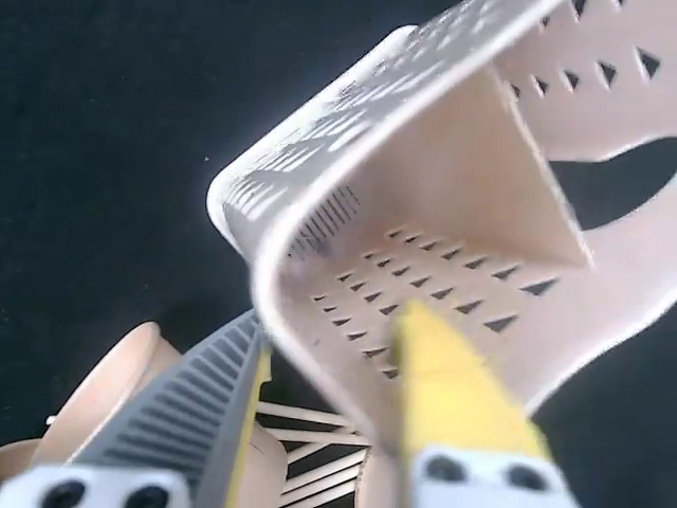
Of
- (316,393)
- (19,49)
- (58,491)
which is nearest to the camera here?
(58,491)

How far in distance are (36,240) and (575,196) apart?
29.7 cm

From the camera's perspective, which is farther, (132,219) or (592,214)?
(592,214)

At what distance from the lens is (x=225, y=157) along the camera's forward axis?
238 mm

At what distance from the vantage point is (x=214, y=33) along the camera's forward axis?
0.229 m

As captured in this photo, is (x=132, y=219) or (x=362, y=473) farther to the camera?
(x=362, y=473)

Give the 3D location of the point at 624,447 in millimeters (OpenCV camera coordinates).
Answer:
(214, 143, 345)

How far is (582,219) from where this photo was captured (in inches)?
11.91

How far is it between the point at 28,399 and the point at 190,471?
19.6cm

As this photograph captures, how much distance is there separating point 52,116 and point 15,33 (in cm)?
3.7

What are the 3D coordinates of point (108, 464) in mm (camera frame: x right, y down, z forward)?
(-35, 35, 77)

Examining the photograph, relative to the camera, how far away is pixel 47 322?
0.747ft

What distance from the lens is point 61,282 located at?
0.227m

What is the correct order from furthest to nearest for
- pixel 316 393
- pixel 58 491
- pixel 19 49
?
pixel 316 393
pixel 19 49
pixel 58 491

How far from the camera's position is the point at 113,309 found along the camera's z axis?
0.235 metres

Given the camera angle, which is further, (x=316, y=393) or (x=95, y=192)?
(x=316, y=393)

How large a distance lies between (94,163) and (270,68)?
9.5cm

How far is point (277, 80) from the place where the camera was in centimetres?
24.0

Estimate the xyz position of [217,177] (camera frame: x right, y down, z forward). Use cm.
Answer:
(-5.4, -3.5, 23.8)

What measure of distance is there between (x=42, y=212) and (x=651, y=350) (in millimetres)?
384

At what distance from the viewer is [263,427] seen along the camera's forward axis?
26.2 cm

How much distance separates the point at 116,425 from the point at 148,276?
0.163m

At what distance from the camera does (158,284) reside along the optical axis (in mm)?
239
